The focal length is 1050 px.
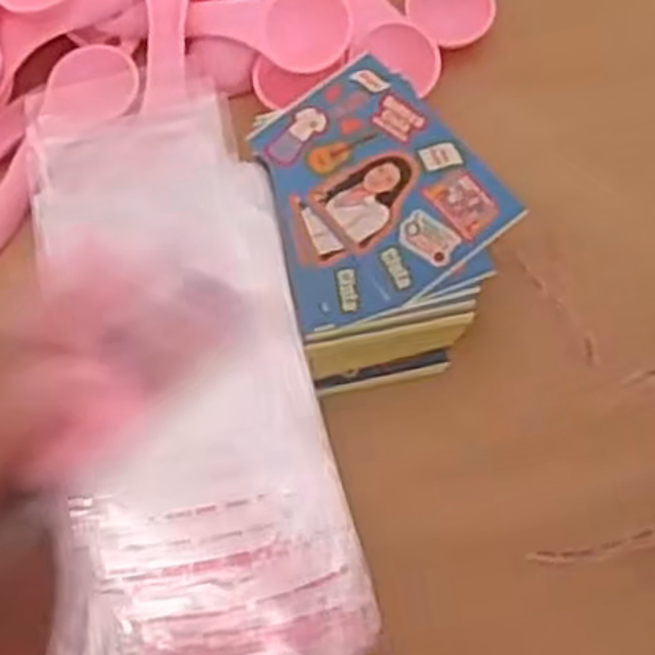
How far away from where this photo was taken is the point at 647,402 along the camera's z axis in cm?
37.8

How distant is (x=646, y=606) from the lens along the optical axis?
35.7 cm

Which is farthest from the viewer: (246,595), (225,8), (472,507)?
(225,8)

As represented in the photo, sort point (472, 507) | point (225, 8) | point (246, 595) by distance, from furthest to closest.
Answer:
point (225, 8)
point (472, 507)
point (246, 595)

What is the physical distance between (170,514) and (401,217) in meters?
0.131

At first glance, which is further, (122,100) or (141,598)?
(122,100)

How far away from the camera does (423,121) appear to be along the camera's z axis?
0.391 m

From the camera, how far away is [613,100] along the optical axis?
43.4cm

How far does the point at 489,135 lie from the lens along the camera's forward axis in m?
0.424

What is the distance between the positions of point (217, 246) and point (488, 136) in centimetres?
12.1

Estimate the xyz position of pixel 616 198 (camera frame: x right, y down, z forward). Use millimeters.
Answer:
(114, -51, 416)

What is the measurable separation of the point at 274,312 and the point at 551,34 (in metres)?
0.179

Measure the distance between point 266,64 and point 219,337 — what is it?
119 millimetres

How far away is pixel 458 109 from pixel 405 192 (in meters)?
0.065

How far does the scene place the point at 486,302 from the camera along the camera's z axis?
15.54 inches

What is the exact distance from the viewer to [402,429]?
1.241 feet

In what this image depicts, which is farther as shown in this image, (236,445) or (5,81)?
(5,81)

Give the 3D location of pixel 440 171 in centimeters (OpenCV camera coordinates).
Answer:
(4.1, -5.7, 38.3)

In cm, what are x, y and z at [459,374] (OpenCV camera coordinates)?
(4.8, 1.7, 38.6)

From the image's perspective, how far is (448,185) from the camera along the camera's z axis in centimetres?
38.1

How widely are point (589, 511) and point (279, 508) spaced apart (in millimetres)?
108

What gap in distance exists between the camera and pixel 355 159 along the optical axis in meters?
0.387
